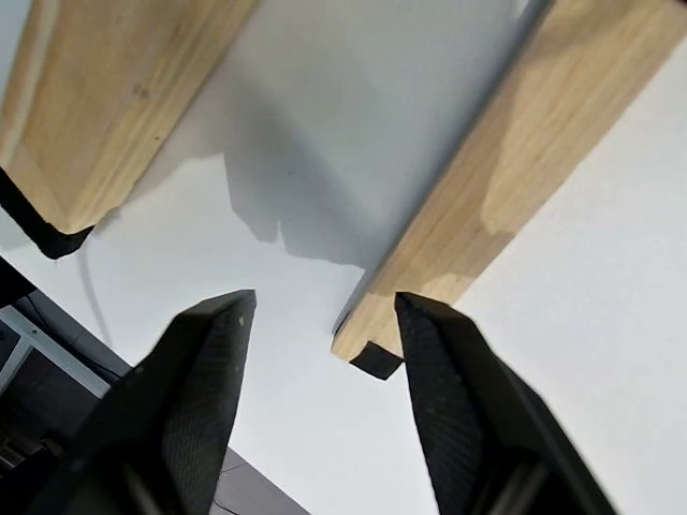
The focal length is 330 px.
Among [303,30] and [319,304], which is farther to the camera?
[319,304]

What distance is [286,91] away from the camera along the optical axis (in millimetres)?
98

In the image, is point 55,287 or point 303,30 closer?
point 303,30

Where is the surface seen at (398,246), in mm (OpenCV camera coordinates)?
(21, -11, 111)

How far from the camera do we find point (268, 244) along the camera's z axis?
0.412 feet

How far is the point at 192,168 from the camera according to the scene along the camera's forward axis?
0.384 ft

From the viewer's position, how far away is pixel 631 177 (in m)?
0.087

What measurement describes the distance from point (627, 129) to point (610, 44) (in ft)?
0.070

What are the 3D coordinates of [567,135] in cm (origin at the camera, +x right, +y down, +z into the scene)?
(6.0, -3.7, 8.5)

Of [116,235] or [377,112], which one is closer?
[377,112]

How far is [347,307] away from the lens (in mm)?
133

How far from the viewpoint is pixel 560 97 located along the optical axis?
0.266 feet

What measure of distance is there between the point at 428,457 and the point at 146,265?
0.133 metres

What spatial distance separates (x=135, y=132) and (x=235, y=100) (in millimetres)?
33

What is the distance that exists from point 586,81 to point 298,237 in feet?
0.303

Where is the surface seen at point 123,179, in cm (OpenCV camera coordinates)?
(-7.9, -3.6, 12.0)

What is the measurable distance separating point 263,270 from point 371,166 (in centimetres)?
6.0

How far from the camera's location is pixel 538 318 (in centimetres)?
11.3

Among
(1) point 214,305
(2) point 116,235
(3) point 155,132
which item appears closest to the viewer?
(1) point 214,305

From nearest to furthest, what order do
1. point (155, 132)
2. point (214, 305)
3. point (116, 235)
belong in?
point (214, 305) → point (155, 132) → point (116, 235)

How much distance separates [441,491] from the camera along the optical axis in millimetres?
71

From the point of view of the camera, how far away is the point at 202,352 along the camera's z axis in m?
0.067

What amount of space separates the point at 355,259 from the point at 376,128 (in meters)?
0.045
